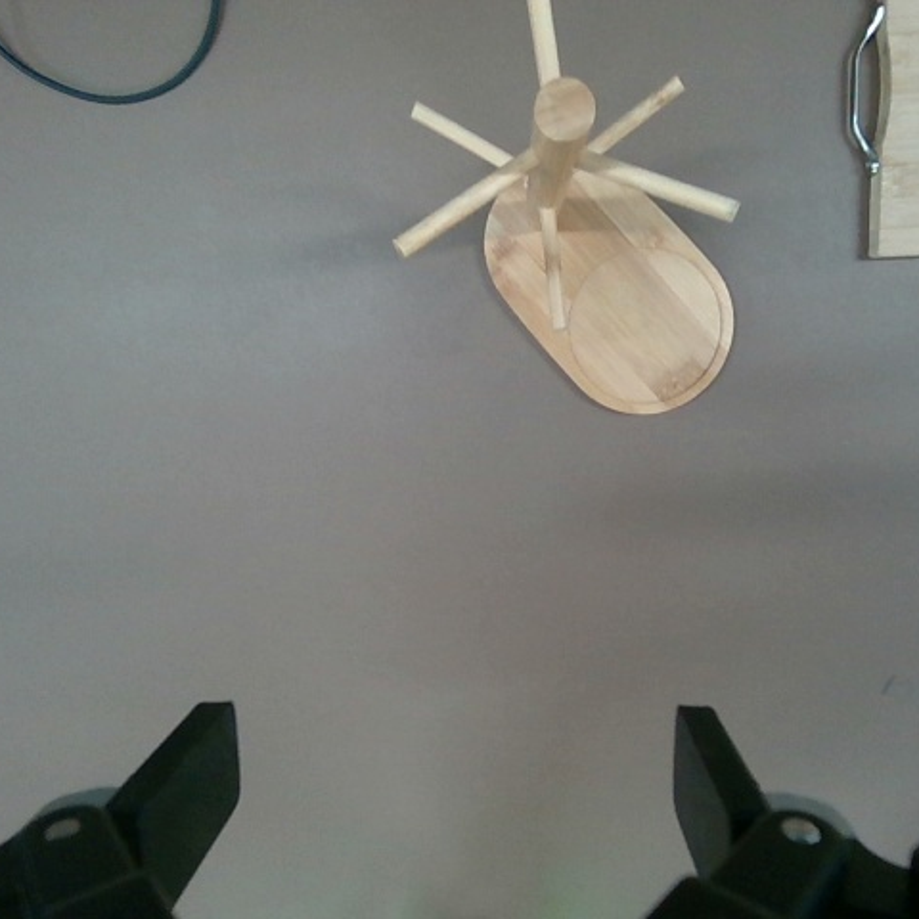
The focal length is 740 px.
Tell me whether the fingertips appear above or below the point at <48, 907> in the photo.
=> The fingertips appear above the point at <48, 907> in the photo.
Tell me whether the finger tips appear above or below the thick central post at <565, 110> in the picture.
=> In the picture, the finger tips are below the thick central post at <565, 110>.
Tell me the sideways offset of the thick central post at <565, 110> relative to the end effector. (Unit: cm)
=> Estimate: 3.5 cm to the right.
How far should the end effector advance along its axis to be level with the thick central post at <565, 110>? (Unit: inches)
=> 5.5 in more.
